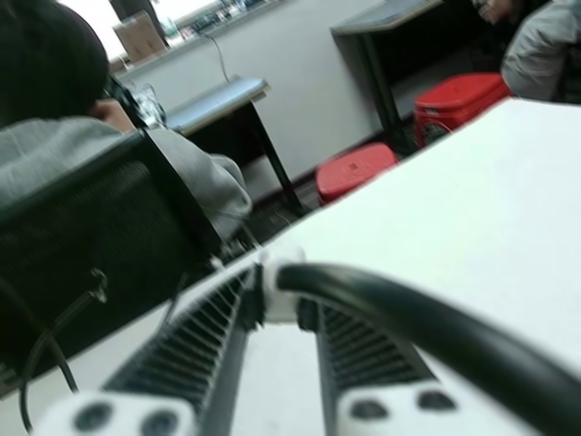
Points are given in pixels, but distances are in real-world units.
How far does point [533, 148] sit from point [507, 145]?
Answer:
2.9 centimeters
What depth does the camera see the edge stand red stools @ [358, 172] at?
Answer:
110.7 centimeters
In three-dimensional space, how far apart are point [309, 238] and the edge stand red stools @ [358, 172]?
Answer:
67.4 centimeters
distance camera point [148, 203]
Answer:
58.5 centimeters
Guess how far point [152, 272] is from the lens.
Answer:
61.8 centimeters
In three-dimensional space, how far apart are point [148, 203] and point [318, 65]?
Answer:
126.3 centimeters
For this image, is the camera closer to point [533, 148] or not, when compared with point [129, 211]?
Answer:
yes
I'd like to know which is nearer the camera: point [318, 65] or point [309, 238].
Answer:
point [309, 238]
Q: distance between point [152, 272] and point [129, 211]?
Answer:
10.4 centimeters
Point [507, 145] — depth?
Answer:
45.0 centimeters
